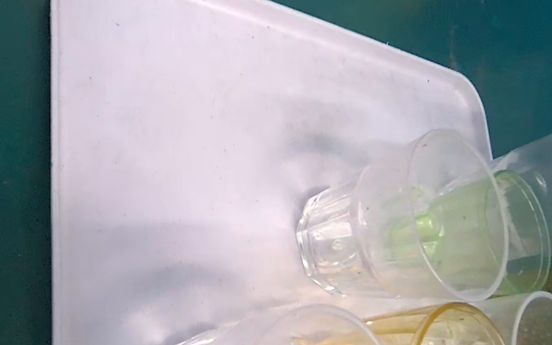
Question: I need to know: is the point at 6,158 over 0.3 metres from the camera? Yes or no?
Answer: no

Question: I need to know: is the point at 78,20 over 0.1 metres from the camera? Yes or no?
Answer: yes

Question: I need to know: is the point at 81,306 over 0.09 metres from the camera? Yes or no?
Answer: yes

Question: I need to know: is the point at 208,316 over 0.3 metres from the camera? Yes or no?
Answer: no

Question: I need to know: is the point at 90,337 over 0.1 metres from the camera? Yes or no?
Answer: yes

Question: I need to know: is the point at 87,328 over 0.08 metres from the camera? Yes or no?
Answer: yes

